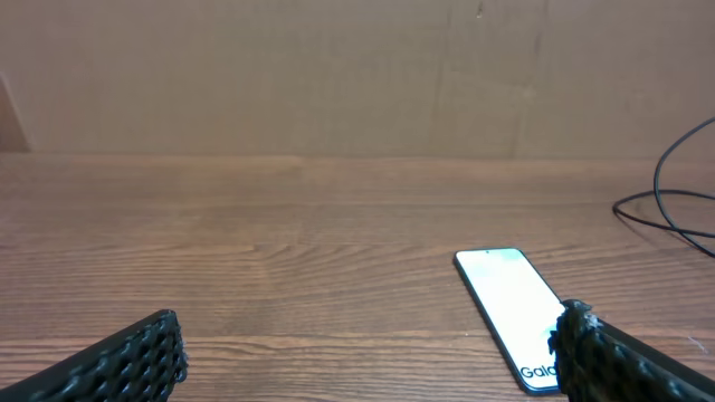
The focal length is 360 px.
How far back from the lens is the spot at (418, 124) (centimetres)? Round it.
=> About 61 centimetres
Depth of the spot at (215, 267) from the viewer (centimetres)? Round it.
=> About 37 centimetres
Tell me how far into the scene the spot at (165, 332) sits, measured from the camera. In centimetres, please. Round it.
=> About 8 centimetres
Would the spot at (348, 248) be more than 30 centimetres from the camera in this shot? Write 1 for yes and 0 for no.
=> 1
